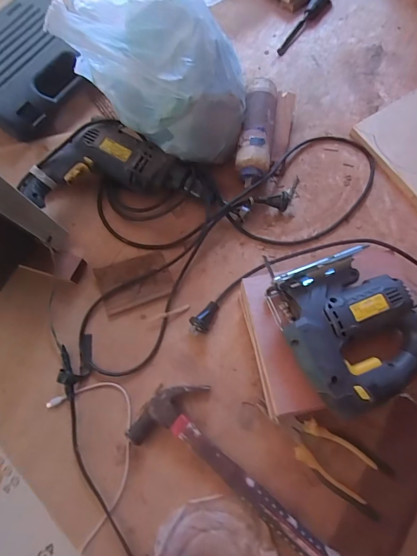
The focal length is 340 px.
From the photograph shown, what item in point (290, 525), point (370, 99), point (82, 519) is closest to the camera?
point (290, 525)

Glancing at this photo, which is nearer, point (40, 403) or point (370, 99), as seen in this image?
point (40, 403)

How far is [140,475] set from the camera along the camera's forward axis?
0.496m

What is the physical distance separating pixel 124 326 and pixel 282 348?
0.838ft

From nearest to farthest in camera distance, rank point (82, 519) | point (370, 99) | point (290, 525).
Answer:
point (290, 525) → point (82, 519) → point (370, 99)

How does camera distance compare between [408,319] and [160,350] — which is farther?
[160,350]

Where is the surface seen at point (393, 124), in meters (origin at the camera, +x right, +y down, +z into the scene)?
(0.341, -0.284, 0.634)

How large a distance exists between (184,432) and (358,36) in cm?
84.0

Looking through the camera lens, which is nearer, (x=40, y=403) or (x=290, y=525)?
(x=290, y=525)

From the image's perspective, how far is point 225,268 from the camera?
591mm

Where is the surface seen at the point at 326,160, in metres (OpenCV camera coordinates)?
(0.220, -0.219, 0.642)

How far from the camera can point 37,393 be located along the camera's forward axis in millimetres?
535

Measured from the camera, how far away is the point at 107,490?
1.624 ft

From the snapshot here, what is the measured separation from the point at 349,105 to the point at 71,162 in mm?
532

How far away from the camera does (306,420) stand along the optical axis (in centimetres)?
50.3

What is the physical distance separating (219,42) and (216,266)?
1.153 feet

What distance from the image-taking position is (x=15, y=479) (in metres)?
0.322

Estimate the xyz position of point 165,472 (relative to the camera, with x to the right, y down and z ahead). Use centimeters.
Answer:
(-6.2, 28.2, 49.8)

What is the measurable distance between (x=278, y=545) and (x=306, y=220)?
49.4cm

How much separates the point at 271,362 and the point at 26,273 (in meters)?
0.429

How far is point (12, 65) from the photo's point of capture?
64.4 centimetres

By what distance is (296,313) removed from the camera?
480mm

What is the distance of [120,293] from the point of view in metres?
0.575
